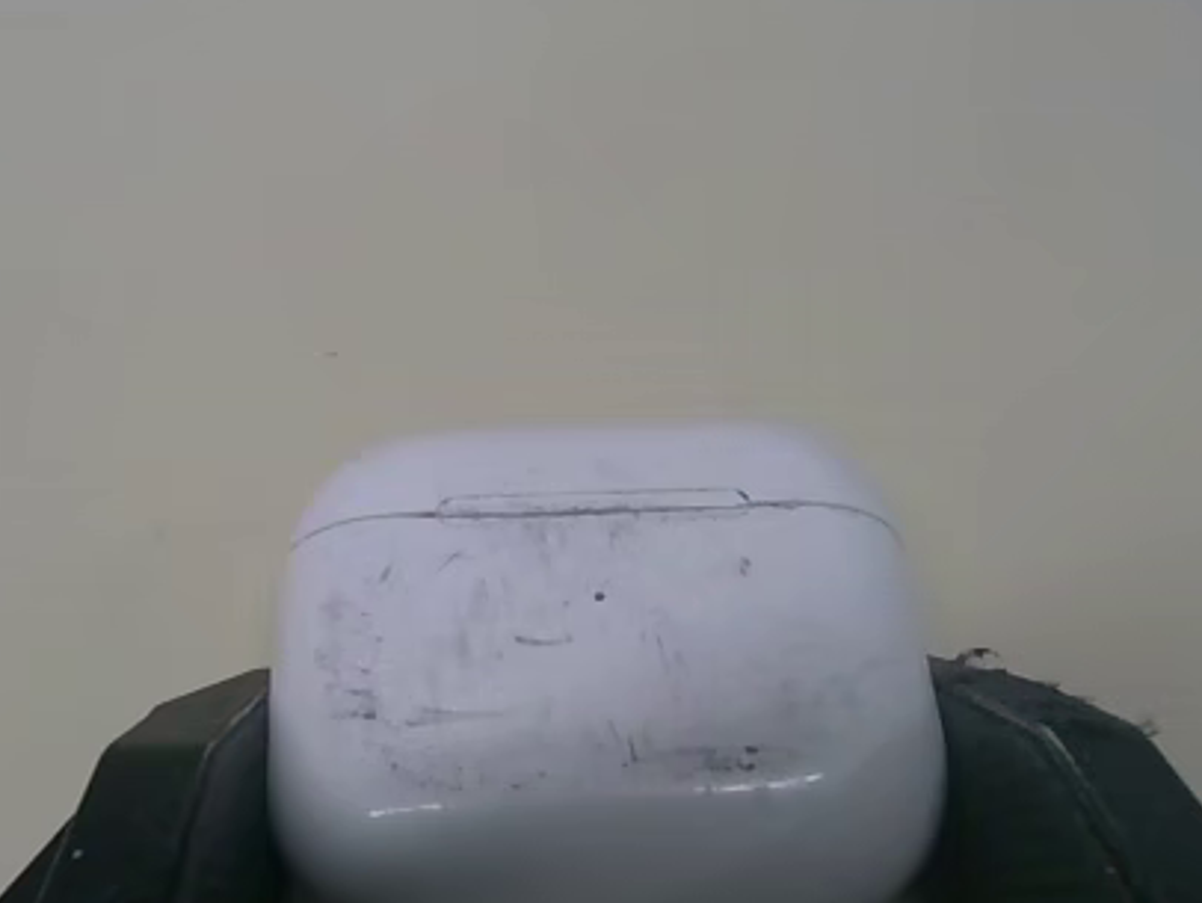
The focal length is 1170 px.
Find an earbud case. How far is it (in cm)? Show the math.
Pixel: (608, 694)
Endpoints: (271, 706), (930, 686)
Span in the image = √((930 - 271)² + (706 - 686)²) = 659 px
Real span ≈ 4.7 cm
Depth = focal length · real span / span in the image = 1170 · 4.7 / 659 = 8.3 cm
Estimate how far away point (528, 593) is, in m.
0.083
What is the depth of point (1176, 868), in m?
0.064
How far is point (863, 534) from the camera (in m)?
0.087
